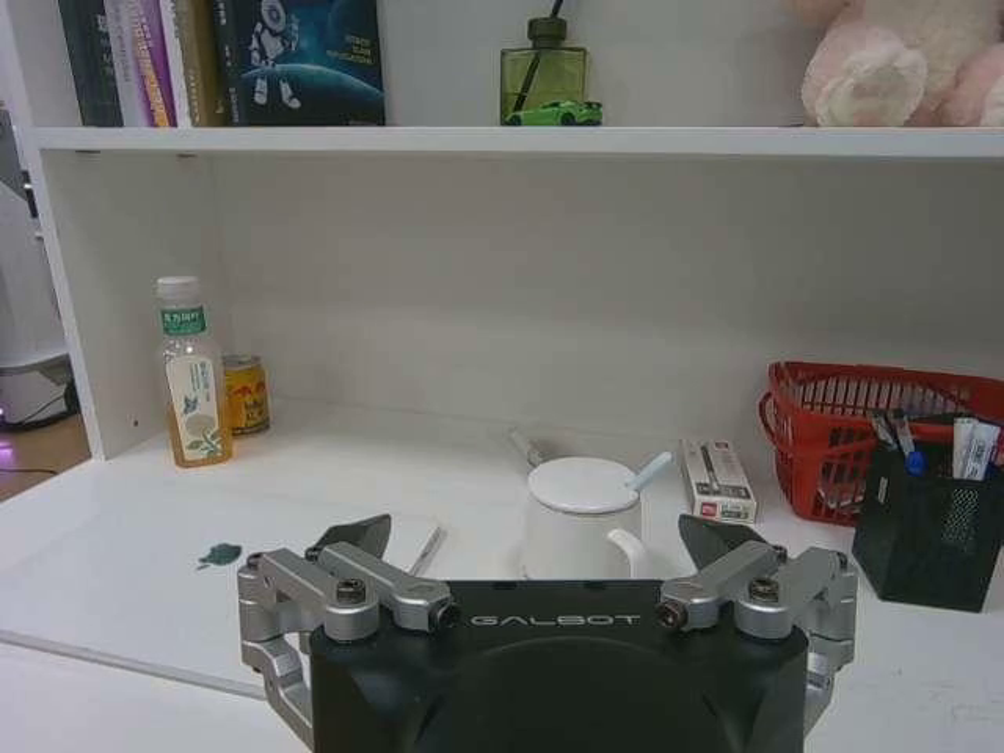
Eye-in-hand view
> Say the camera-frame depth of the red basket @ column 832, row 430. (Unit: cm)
53.9
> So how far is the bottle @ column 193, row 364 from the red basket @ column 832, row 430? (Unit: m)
0.621
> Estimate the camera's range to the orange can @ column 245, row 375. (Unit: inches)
28.4
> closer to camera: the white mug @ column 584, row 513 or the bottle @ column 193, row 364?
white mug
